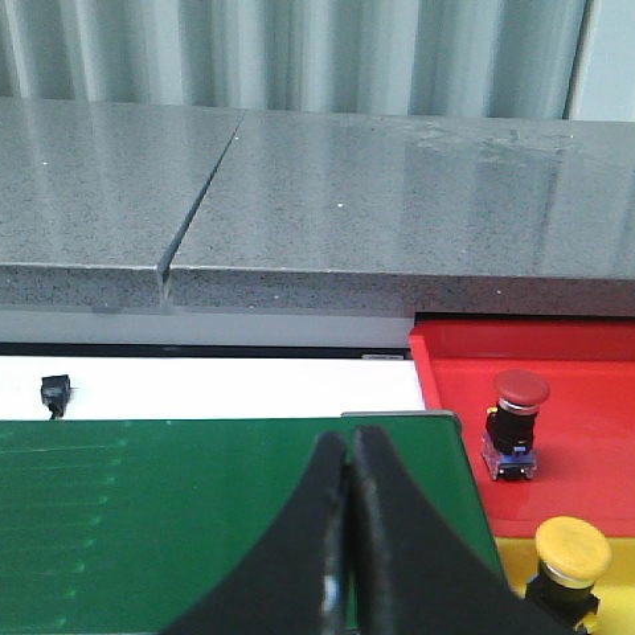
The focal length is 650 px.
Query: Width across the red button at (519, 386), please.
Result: 1.4 inches
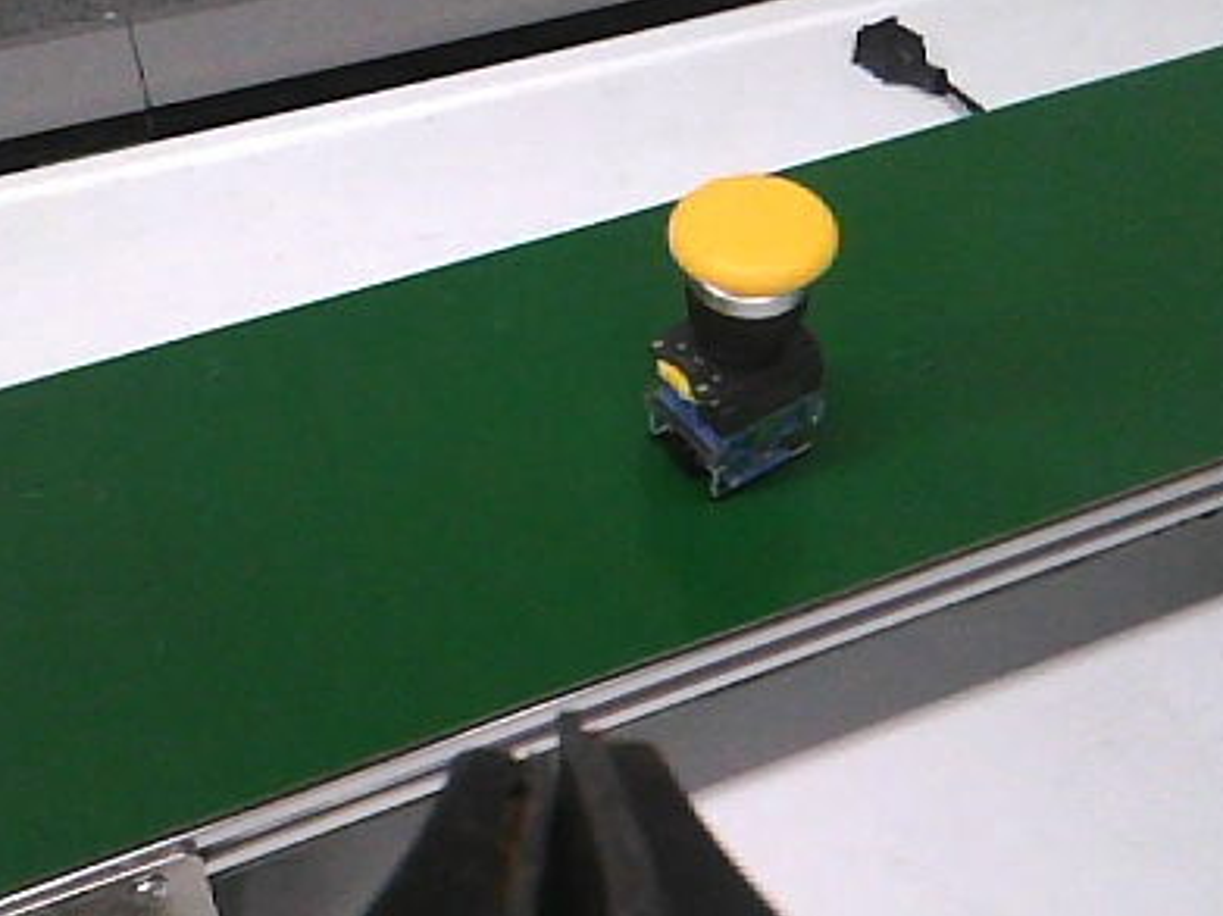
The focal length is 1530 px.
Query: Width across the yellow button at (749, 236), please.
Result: 1.4 inches
